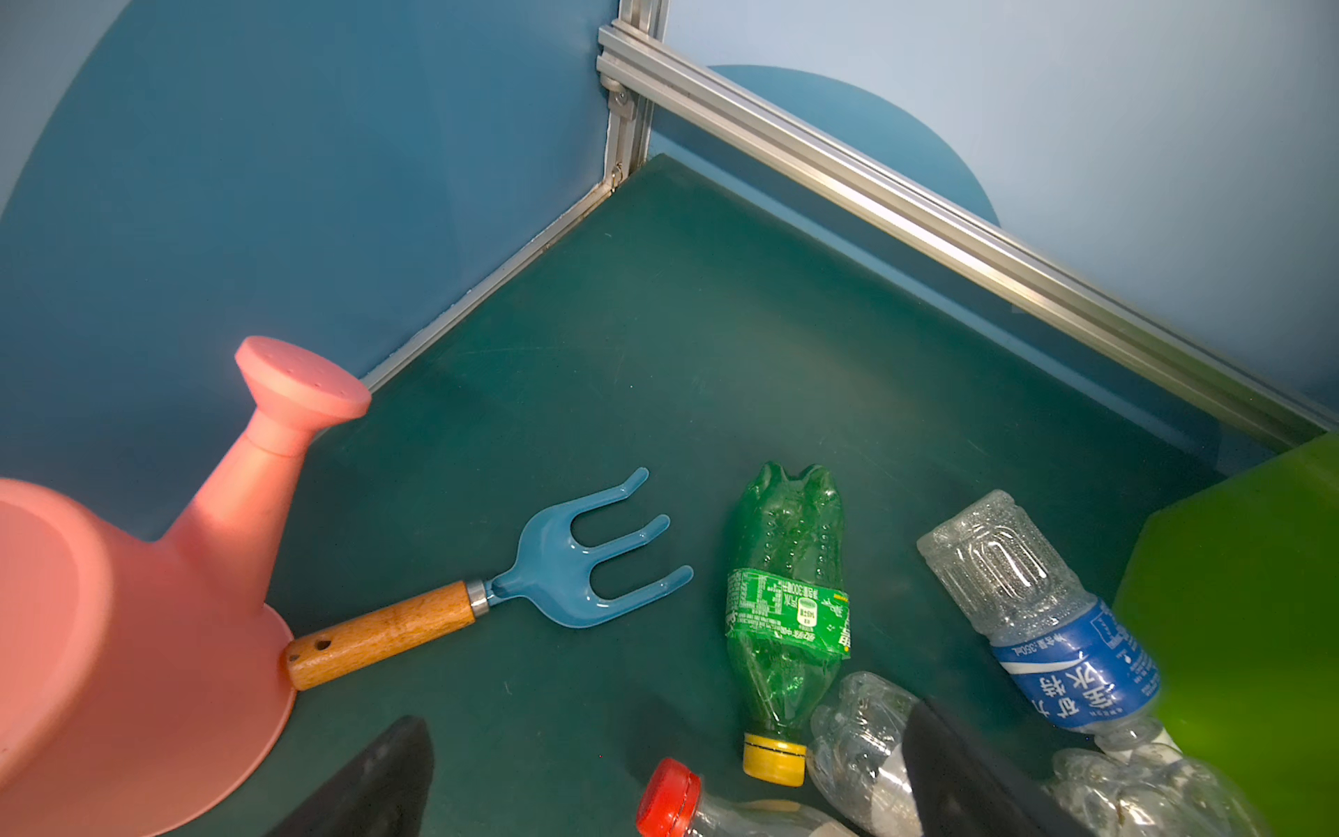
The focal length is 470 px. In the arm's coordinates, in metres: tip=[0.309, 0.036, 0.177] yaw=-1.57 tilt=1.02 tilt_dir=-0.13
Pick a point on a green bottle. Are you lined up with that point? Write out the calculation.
Green bottle: at (788, 612)
Spot straight below the gripper: (582, 750)
Gap right in the image ~ 0.099 m
Gap up in the image ~ 0.057 m
Image right, in the arm's axes = (cos(yaw), sin(yaw)) = (cos(-1.57), sin(-1.57)) = (0.001, -1.000)
Image up, in the arm's axes = (-sin(yaw), cos(yaw)) = (1.000, 0.001)
Move = gap right * image right + gap up * image up = 0.099 * (0.001, -1.000) + 0.057 * (1.000, 0.001) = (0.057, -0.099) m
New position = tip + move = (0.309, 0.036) + (0.057, -0.099) = (0.366, -0.063) m
Distance to move = sqrt(0.057**2 + (-0.099)**2) = 0.114 m
Lined up (within 0.02 m)? 0.114 >= 0.02, so no
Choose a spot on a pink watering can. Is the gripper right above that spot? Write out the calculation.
Pink watering can: at (146, 690)
Spot straight below the gripper: (582, 750)
Gap right in the image ~ -0.140 m
Gap up in the image ~ 0.013 m
Image right, in the arm's axes = (cos(yaw), sin(yaw)) = (cos(-1.57), sin(-1.57)) = (0.001, -1.000)
Image up, in the arm's axes = (-sin(yaw), cos(yaw)) = (1.000, 0.001)
Move = gap right * image right + gap up * image up = -0.140 * (0.001, -1.000) + 0.013 * (1.000, 0.001) = (0.013, 0.140) m
New position = tip + move = (0.309, 0.036) + (0.013, 0.140) = (0.322, 0.176) m
Distance to move = sqrt(0.013**2 + 0.140**2) = 0.141 m
Lined up (within 0.02 m)? 0.141 >= 0.02, so no
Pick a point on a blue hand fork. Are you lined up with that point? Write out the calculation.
Blue hand fork: at (546, 577)
Spot straight below the gripper: (582, 750)
Gap right in the image ~ -0.028 m
Gap up in the image ~ 0.077 m
Image right, in the arm's axes = (cos(yaw), sin(yaw)) = (cos(-1.57), sin(-1.57)) = (0.001, -1.000)
Image up, in the arm's axes = (-sin(yaw), cos(yaw)) = (1.000, 0.001)
Move = gap right * image right + gap up * image up = -0.028 * (0.001, -1.000) + 0.077 * (1.000, 0.001) = (0.077, 0.028) m
New position = tip + move = (0.309, 0.036) + (0.077, 0.028) = (0.386, 0.064) m
Distance to move = sqrt(0.077**2 + 0.028**2) = 0.082 m
Lined up (within 0.02 m)? 0.082 >= 0.02, so no
